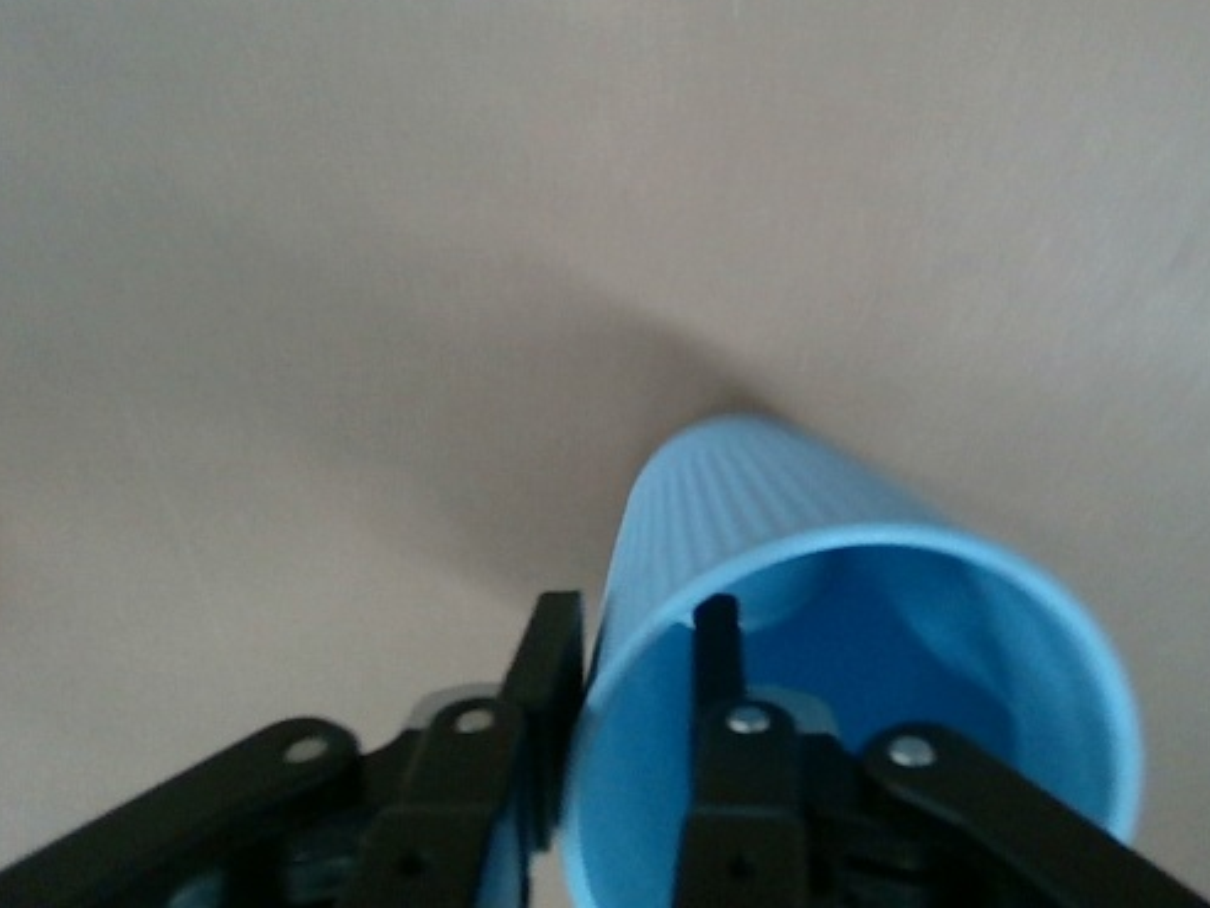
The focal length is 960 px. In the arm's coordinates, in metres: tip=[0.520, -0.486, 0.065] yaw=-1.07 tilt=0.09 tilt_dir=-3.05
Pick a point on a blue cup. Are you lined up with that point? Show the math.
Blue cup: pixel (879, 611)
Spot straight below the gripper: (634, 685)
Error right in the picture ≈ 0.052 m
Error up in the picture ≈ -0.016 m, after correcting for the viewing angle (in raw pixels, the point is above the landing spot)
Picture right, in the arm's axes = (cos(yaw), sin(yaw)) = (cos(-1.07), sin(-1.07)) = (0.480, -0.877)
Picture up, in the arm's axes = (-sin(yaw), cos(yaw)) = (0.877, 0.480)
Move = error right · picture right + error up · picture up = 0.052 · (0.480, -0.877) + (-0.016) · (0.877, 0.480) = (0.011, -0.053) m
Target = tip + move = (0.520, -0.486) + (0.011, -0.053) = (0.531, -0.539) m
Distance to move = √(0.011² + (-0.053)²) = 0.054 m
Lined up (within 0.02 m)? 0.054 ≥ 0.02, so no
